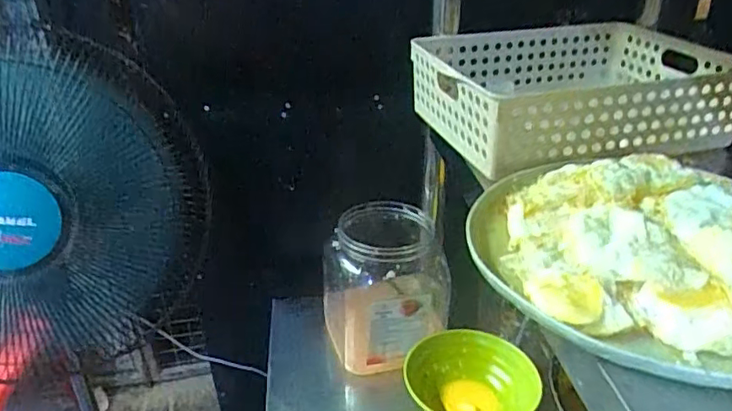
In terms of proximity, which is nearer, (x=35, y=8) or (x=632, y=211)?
(x=632, y=211)

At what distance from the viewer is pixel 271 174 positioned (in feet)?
2.864

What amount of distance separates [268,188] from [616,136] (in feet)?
1.723

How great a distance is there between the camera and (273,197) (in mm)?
912

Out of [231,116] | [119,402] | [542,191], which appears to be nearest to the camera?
[542,191]

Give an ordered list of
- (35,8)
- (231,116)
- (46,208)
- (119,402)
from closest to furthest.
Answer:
(46,208) < (231,116) < (35,8) < (119,402)

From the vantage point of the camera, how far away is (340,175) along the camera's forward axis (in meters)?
0.899

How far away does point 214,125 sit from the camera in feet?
2.619

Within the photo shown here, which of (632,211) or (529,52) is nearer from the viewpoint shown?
(632,211)

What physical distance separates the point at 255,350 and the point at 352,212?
1.269ft

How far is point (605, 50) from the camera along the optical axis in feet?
2.333

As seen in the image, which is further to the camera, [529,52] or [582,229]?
[529,52]

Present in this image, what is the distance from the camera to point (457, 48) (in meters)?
0.657

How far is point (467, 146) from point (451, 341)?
27.2 centimetres

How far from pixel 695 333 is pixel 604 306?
4.9cm

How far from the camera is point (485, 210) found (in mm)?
464

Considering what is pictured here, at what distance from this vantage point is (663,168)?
1.523ft

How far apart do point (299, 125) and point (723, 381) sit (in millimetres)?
593

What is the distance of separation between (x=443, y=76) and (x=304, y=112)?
242mm

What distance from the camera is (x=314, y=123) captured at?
0.796 meters

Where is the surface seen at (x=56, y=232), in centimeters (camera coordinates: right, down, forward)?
(-33.0, 2.9, 60.9)

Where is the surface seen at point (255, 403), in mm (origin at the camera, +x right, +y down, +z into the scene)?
(-204, 365, 1056)

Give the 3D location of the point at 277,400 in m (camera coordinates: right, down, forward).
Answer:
(-0.110, 0.242, 0.714)
